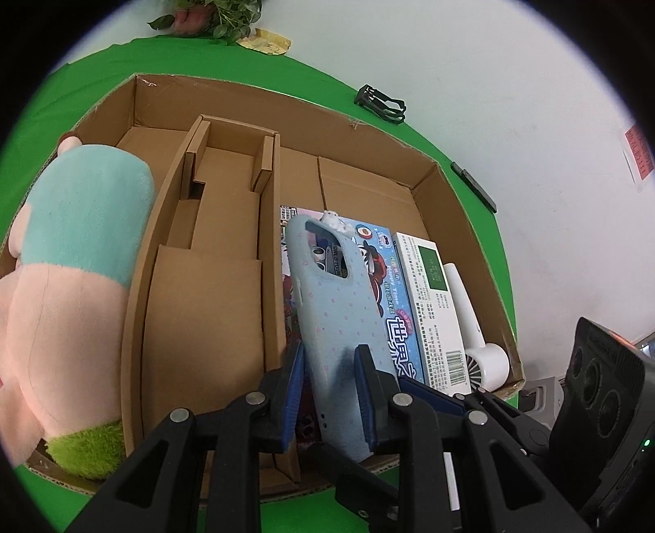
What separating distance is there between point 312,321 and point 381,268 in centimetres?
10.7

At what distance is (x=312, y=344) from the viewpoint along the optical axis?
12.4 cm

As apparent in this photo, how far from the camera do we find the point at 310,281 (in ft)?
0.459

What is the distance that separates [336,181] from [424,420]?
294mm

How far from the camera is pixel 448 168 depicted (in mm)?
646

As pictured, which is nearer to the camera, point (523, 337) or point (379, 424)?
point (379, 424)

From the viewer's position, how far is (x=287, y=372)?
0.095 m

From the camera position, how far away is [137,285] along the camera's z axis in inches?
3.74

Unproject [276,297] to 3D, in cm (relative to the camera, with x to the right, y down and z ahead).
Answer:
(-2.8, 0.9, 13.4)

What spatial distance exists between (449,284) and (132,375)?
11.49 inches

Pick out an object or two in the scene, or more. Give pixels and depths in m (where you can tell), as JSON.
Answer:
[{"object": "plush toy", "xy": [74, 263]}, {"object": "light blue phone case", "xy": [340, 304], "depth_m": 0.145}, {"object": "cardboard divider insert", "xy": [221, 254], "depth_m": 0.156}, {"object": "cardboard box", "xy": [463, 213], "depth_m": 0.295}]

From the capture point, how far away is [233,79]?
377mm

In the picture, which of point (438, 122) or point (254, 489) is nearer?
point (254, 489)

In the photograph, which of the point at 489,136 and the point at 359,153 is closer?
the point at 359,153

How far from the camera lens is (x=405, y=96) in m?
0.613

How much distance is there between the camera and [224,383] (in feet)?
0.382

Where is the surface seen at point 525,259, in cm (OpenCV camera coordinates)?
(84.6, -9.3, 83.6)

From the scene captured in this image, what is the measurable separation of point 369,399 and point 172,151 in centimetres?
29.8
